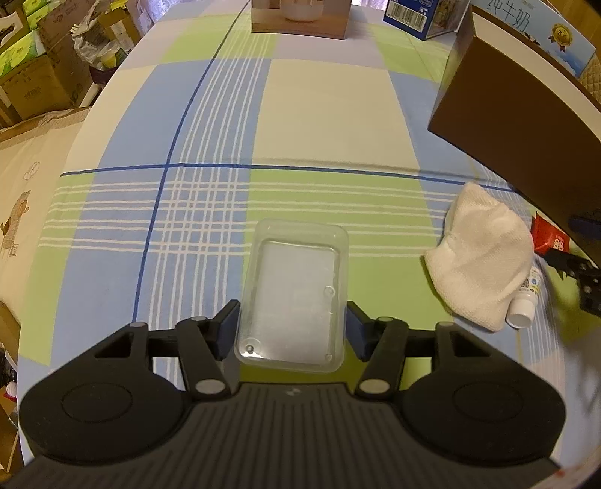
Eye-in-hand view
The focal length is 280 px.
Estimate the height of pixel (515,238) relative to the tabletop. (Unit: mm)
53
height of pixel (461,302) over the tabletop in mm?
17
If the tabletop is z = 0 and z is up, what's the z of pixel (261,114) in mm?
0
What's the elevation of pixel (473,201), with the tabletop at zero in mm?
41
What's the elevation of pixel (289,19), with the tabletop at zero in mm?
24
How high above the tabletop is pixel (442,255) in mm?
19
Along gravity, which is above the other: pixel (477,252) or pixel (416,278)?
pixel (477,252)
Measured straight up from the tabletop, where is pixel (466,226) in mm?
36
